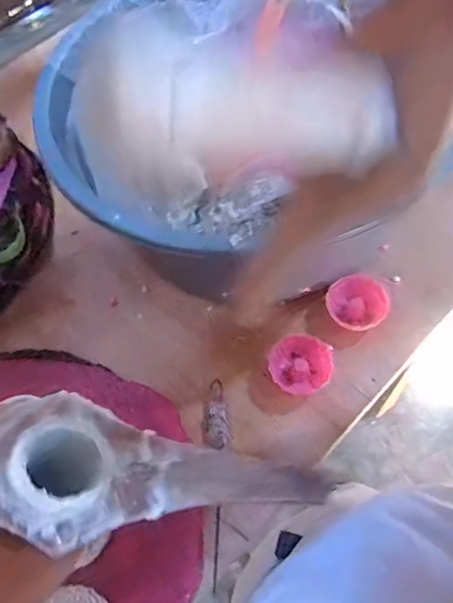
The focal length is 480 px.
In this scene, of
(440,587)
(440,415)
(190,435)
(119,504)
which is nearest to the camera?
(119,504)

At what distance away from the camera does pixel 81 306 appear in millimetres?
556

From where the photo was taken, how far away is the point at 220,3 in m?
0.509

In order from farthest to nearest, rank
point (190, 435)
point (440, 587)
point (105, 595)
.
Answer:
point (190, 435) > point (105, 595) > point (440, 587)

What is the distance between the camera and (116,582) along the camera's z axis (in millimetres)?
414

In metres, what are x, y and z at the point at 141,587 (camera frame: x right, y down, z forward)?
(-0.072, 0.243, 0.413)

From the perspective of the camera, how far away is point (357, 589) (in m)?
0.280

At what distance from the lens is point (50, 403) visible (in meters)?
0.233

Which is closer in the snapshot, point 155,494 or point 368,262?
point 155,494

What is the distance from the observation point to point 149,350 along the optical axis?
1.736ft

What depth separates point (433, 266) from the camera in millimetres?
546

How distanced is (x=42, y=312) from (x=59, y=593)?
283 millimetres

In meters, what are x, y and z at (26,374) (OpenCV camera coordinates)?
(-0.209, 0.077, 0.506)

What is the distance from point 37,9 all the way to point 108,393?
2.608 ft

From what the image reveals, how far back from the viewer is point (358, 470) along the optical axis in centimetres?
126.6

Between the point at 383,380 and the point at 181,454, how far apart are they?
11.48 inches

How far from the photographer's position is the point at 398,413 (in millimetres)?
1328

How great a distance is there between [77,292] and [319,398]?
0.298 metres

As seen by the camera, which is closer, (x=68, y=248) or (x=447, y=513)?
(x=447, y=513)

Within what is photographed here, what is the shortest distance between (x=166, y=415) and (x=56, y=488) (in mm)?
263

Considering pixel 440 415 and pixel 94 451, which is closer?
pixel 94 451

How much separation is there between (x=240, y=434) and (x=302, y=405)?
0.069m

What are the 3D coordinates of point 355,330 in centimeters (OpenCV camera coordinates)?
(13.2, 3.0, 49.5)
